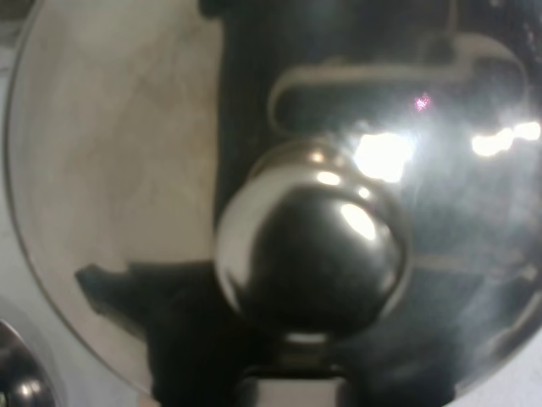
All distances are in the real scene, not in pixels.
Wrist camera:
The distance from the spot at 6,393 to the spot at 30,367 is 0.01 metres.
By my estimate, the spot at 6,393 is 0.18 metres from the camera.
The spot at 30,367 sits 0.18 metres from the camera.
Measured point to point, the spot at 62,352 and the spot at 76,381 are 0.01 metres apart.
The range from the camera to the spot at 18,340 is 0.18 metres.
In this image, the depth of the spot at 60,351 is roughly 0.18 metres.
